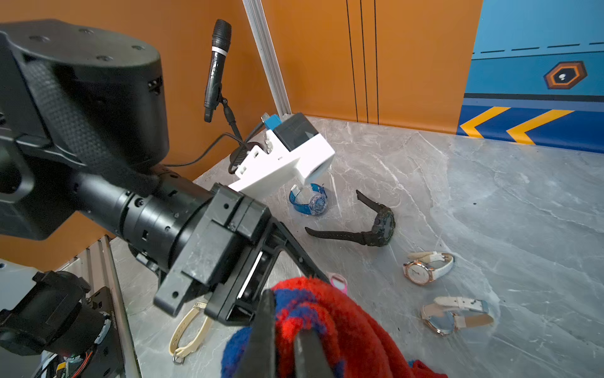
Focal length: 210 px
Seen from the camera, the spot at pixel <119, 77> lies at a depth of 9.8 centimeters.
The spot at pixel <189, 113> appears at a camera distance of 66.2 centimeters.
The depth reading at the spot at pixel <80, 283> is 35.0 centimeters.
